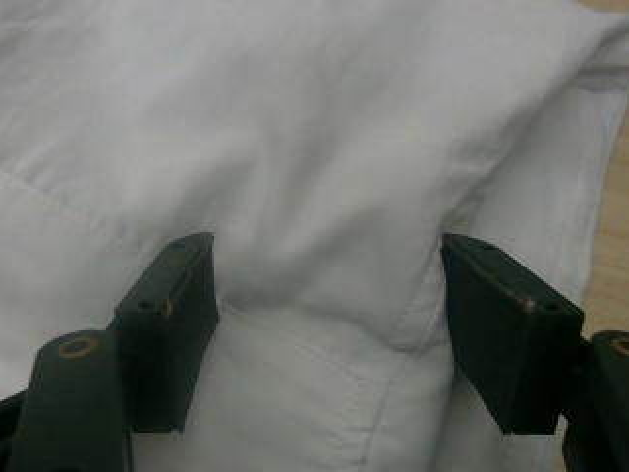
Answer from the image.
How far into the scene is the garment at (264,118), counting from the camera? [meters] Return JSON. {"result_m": 0.100}
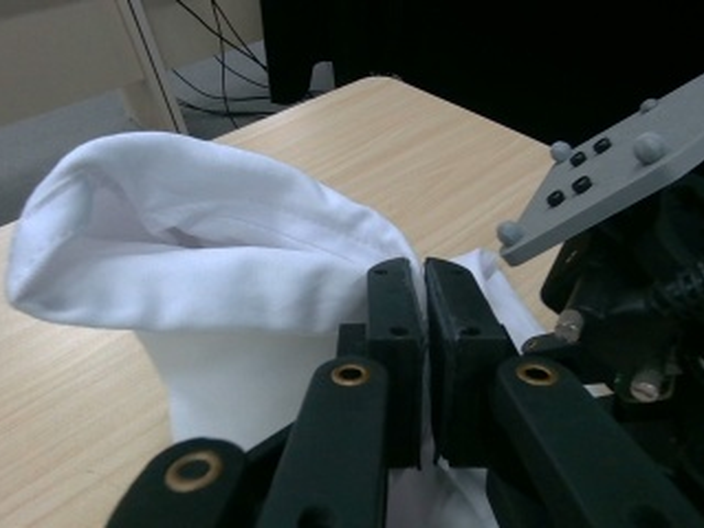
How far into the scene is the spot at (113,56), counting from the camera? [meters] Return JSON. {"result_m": 1.391}
